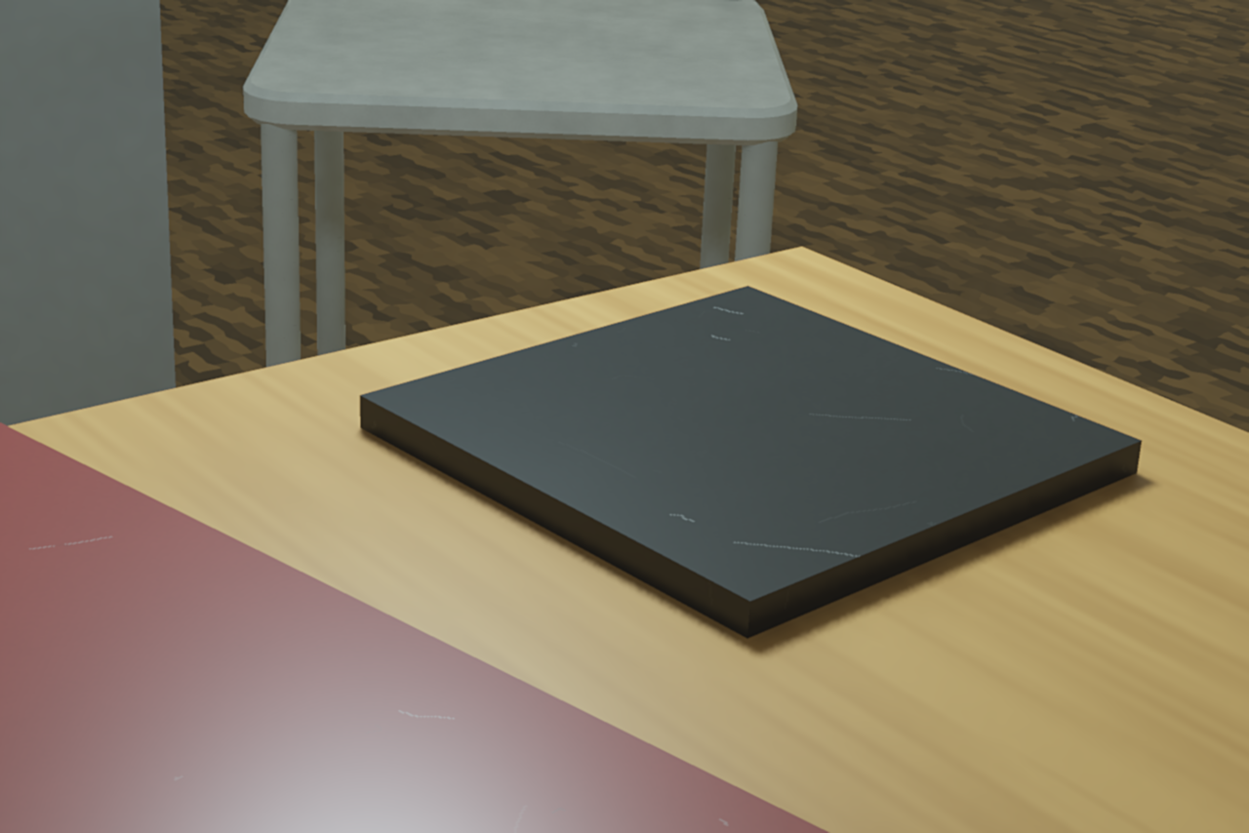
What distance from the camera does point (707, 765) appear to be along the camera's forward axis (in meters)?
0.261

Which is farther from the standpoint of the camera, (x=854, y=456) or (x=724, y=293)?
(x=724, y=293)

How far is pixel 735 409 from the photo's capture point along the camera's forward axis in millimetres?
347

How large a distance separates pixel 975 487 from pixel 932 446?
0.015m

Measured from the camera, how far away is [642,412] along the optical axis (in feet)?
1.128

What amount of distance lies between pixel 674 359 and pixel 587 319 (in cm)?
3.6

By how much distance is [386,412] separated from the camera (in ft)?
1.118

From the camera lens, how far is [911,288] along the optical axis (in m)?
2.725

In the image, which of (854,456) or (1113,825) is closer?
(1113,825)

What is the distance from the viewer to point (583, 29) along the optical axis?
6.367ft

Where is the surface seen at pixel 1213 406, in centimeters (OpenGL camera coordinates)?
(64.5, 1.1, -241.3)

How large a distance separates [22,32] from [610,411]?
159.9 centimetres

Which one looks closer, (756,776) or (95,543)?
(756,776)

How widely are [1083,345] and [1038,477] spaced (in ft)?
7.515

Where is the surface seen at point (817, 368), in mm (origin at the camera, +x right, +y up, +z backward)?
(32, 8, -364)

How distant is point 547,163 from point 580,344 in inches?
110.35

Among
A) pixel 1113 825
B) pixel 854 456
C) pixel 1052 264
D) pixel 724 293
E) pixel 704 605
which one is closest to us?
pixel 1113 825

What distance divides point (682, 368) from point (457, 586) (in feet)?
0.250

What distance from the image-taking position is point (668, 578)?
299 mm

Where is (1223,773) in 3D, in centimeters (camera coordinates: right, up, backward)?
(7.2, -4.3, -26.4)

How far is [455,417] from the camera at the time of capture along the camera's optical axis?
13.34 inches

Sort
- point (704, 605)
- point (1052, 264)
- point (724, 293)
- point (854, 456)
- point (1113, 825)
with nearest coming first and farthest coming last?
point (1113, 825) → point (704, 605) → point (854, 456) → point (724, 293) → point (1052, 264)

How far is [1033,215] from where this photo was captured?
3021 mm
